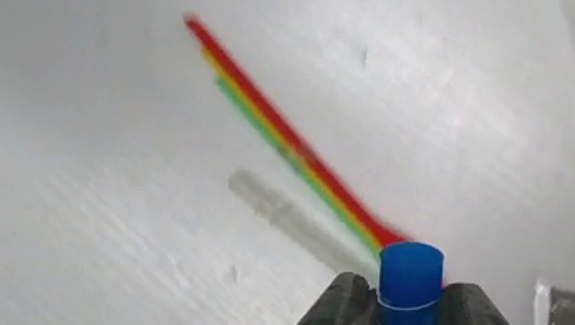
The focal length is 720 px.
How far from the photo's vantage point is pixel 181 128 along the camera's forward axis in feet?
0.92

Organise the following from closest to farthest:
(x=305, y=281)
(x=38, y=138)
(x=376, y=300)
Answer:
(x=376, y=300) < (x=305, y=281) < (x=38, y=138)

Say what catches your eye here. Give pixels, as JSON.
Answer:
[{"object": "blue-capped clear tube", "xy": [411, 274]}]

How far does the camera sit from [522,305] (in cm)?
24.2

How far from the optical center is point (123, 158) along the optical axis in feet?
0.93

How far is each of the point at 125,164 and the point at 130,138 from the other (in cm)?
1.0

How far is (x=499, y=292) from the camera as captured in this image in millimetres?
245

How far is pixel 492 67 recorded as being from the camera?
25.2cm

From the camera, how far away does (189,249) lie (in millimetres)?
275

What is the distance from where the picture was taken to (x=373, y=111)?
26.2 centimetres

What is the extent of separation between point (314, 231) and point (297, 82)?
5.5 cm

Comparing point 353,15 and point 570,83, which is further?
point 353,15

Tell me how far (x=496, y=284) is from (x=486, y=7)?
3.95 inches

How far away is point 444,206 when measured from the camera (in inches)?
9.93

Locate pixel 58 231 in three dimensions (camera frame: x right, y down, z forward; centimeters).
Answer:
(-8.4, 2.7, 28.8)

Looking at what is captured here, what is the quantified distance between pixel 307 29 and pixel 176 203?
0.265ft

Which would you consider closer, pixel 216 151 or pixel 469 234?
pixel 469 234

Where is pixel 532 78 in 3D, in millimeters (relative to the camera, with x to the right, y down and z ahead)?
(88, -30, 248)
